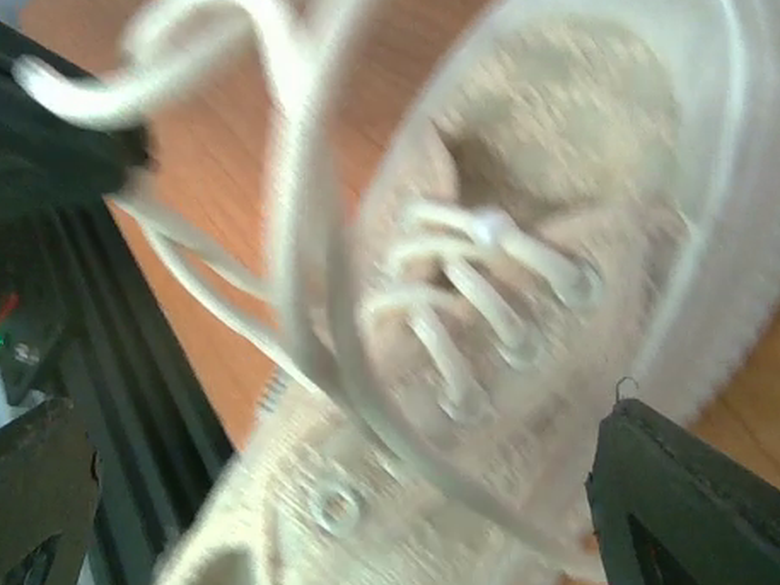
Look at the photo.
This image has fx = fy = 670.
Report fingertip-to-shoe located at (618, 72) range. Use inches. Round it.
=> Distance from the claw tips to the shoe located at (618, 72) is estimated at 4 in.
